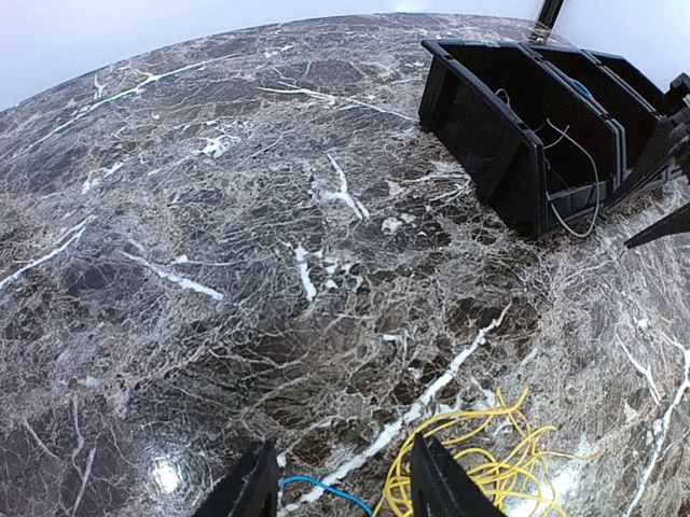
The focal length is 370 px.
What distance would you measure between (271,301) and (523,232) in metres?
0.20

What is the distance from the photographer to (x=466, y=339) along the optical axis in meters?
0.21

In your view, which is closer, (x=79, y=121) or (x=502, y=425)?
(x=502, y=425)

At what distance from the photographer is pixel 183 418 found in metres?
0.18

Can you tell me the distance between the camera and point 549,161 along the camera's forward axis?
0.31 m

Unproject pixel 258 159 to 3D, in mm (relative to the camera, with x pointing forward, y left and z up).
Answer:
(282, 62, 79)

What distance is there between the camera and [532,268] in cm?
24.5

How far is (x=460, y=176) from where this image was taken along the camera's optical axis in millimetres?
289

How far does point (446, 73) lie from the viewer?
25.5cm

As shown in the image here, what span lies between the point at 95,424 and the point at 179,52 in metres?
0.42

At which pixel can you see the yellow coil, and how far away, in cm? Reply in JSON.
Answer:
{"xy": [491, 463], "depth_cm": 17.2}

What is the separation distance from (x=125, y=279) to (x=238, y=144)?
0.469 feet

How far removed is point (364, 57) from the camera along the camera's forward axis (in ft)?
1.27

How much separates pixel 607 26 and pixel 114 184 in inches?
35.01

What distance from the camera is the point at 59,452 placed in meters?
0.15

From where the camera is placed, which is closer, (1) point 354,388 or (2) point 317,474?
(2) point 317,474

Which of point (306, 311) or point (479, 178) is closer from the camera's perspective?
point (306, 311)

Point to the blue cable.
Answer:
(331,490)

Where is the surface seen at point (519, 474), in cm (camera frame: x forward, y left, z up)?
(16.9, -10.4, -12.2)
